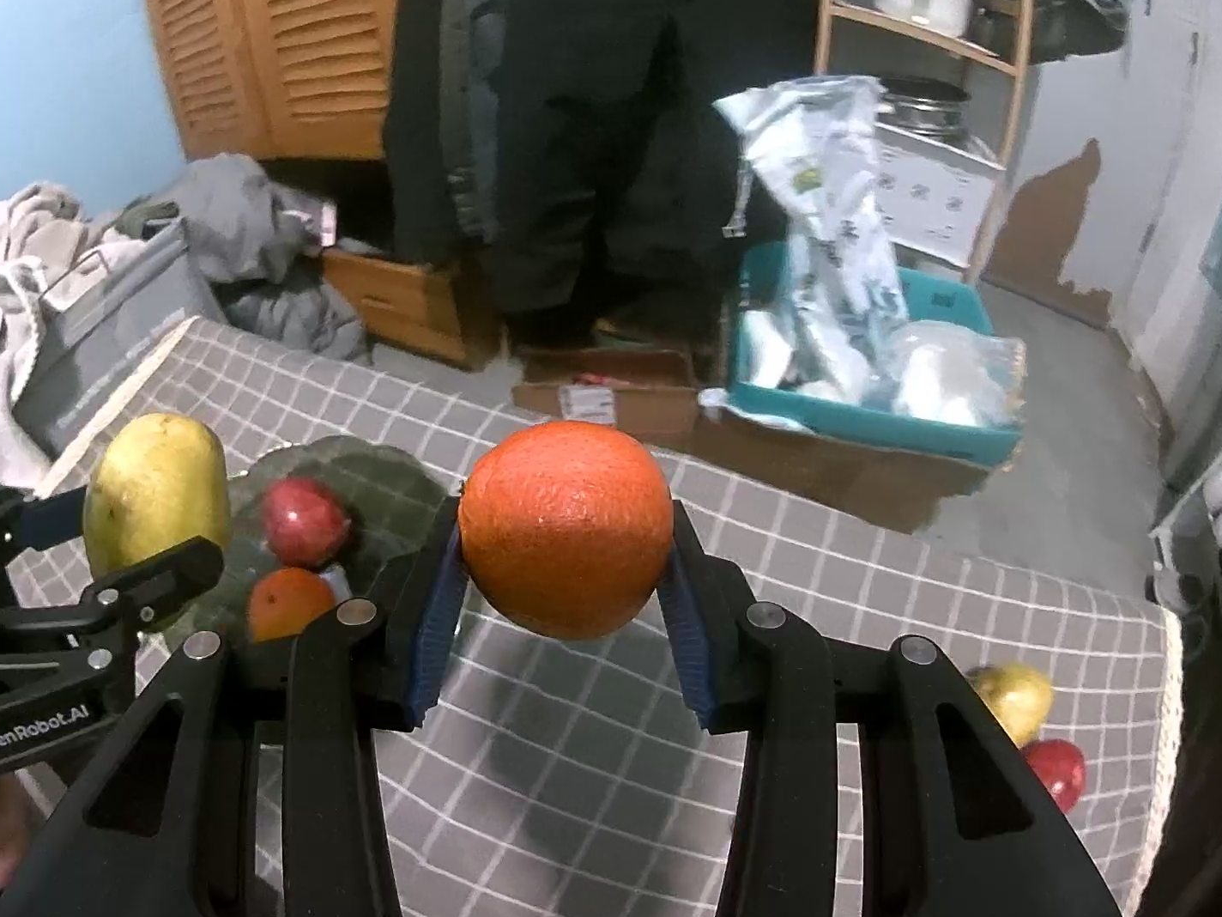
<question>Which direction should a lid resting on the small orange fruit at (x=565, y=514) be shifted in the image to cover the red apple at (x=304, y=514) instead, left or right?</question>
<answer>left</answer>
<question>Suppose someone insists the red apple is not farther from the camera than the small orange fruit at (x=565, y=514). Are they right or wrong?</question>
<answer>wrong</answer>
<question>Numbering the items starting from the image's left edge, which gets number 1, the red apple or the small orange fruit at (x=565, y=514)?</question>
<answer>the red apple</answer>
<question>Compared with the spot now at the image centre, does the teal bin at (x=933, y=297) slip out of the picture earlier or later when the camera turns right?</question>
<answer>later</answer>
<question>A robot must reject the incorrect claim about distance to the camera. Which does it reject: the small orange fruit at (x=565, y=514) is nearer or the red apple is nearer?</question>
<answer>the red apple is nearer</answer>
